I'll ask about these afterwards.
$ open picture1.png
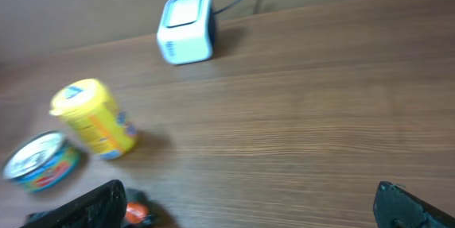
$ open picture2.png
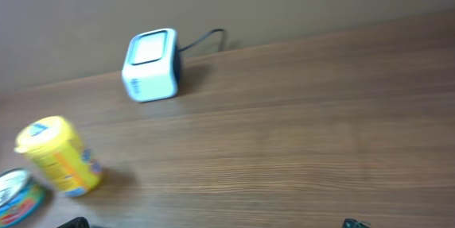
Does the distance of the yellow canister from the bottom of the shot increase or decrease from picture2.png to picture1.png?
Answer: increase
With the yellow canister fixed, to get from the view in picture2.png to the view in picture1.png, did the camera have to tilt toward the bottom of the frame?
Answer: yes
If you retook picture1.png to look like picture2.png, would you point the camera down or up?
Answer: up
